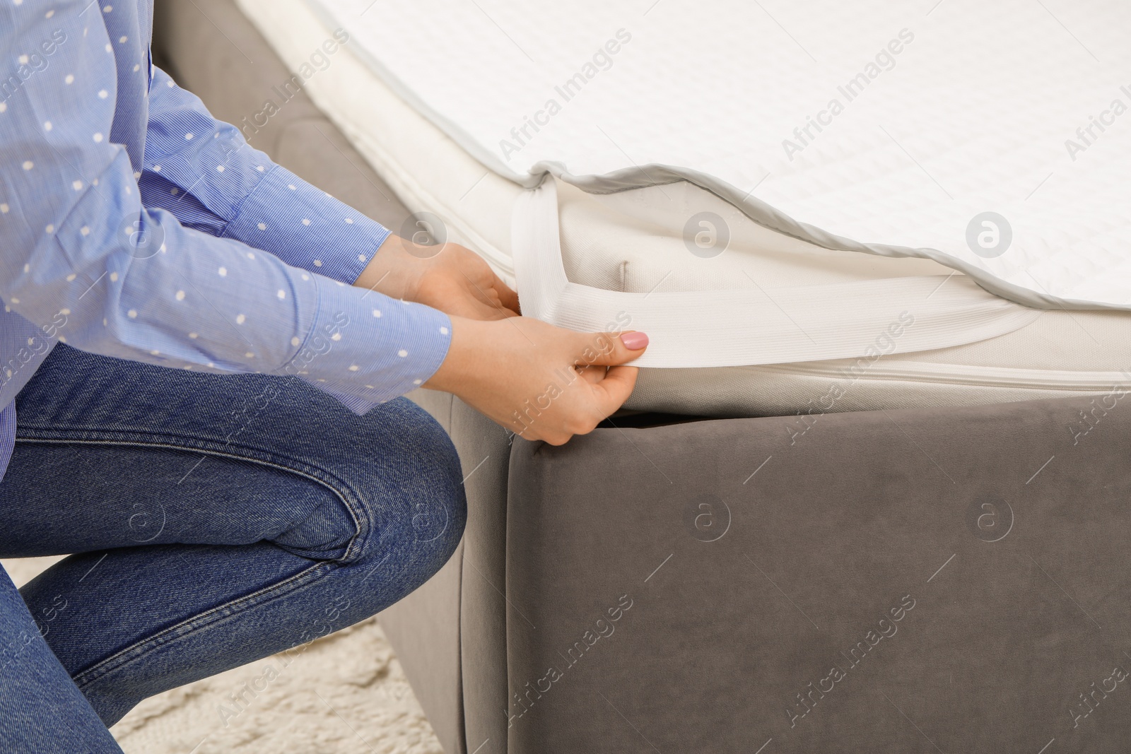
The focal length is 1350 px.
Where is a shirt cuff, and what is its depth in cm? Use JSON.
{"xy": [307, 227], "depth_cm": 93.0}
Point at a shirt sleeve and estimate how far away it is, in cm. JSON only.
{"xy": [246, 190], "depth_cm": 92.2}
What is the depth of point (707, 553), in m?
0.831
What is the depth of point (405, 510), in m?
0.893
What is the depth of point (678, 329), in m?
0.840
